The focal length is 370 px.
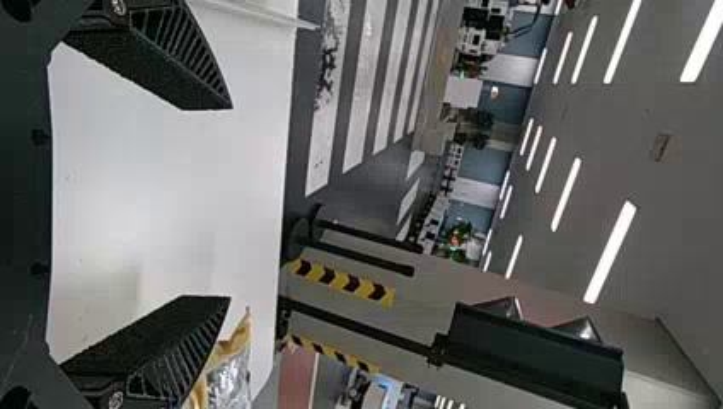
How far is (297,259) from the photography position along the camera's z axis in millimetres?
2750

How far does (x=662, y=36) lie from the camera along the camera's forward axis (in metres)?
4.01

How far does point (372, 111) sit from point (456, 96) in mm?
5302

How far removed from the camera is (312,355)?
12.319ft

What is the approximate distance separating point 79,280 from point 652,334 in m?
3.27

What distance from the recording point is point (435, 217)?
11227 millimetres

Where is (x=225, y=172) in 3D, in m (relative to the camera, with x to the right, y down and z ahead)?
(-0.190, -0.042, 0.516)

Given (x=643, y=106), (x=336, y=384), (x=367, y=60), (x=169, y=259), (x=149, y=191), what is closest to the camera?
(x=149, y=191)

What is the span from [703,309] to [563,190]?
404.2cm

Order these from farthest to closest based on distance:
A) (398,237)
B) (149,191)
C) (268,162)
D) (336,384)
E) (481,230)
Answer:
(481,230), (398,237), (336,384), (268,162), (149,191)

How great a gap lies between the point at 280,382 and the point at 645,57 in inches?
208.71

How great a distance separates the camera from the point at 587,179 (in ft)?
17.03

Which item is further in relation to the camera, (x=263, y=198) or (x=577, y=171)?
(x=577, y=171)

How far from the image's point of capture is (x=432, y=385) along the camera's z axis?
262.5cm

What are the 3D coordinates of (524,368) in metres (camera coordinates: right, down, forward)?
(0.716, 0.733, 1.617)

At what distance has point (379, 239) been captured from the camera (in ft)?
9.55

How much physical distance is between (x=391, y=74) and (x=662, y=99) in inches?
106.57

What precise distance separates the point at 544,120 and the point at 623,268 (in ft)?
23.74

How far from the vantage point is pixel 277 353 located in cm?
280.8

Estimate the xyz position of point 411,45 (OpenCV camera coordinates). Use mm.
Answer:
(623, -1967, 4591)

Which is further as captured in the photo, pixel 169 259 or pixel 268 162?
pixel 268 162

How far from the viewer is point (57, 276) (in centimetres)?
32.5

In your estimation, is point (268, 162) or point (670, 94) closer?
point (268, 162)
